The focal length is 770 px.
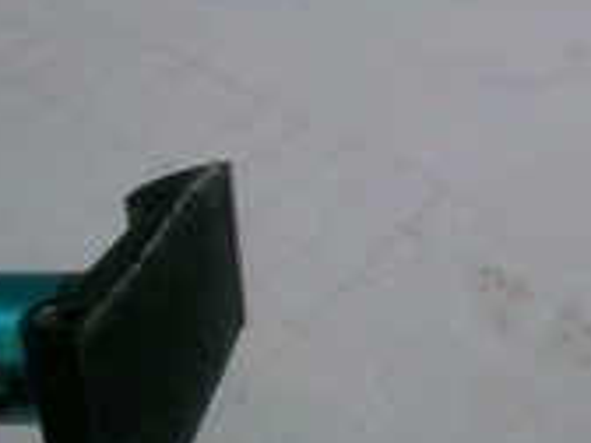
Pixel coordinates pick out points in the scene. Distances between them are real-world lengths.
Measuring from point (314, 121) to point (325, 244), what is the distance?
6.1cm

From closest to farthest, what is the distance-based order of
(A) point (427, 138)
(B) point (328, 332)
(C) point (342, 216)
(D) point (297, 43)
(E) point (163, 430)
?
1. (E) point (163, 430)
2. (B) point (328, 332)
3. (C) point (342, 216)
4. (A) point (427, 138)
5. (D) point (297, 43)

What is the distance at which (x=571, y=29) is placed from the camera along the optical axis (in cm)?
31.4

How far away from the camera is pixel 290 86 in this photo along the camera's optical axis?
11.44 inches

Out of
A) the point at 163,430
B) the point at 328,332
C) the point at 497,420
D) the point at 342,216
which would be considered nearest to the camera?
the point at 163,430

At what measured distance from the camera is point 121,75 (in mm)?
300

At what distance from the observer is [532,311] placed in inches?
8.16

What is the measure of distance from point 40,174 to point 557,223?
6.48 inches

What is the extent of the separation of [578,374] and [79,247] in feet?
0.474

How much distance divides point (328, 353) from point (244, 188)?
70 mm

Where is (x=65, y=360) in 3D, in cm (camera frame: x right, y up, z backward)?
(-1.8, -1.1, -6.7)

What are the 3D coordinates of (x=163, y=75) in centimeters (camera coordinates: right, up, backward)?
(-4.8, 5.5, -29.9)

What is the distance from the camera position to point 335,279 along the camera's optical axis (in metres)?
0.221

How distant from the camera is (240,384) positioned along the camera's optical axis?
7.79 inches

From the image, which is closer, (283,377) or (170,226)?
(170,226)

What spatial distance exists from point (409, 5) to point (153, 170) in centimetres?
14.4

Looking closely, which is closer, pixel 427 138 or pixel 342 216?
pixel 342 216

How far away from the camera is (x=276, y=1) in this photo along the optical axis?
0.337 metres

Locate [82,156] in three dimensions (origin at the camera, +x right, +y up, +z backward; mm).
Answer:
(-68, 22, -266)

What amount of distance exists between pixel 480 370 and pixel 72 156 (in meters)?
0.152

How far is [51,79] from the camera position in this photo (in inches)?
11.80

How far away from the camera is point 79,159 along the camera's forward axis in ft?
0.867

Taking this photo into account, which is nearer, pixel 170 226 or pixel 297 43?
pixel 170 226
